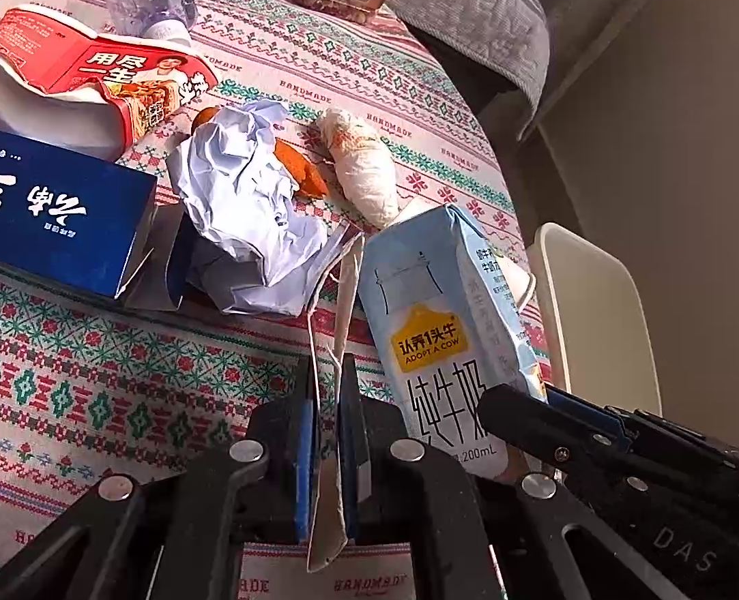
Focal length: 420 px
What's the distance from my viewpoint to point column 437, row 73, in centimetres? 37.1 centimetres
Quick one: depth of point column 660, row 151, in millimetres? 649 millimetres
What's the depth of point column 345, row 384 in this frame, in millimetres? 106 millimetres
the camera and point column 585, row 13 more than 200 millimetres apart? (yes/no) Yes
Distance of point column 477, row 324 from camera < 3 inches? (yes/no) No
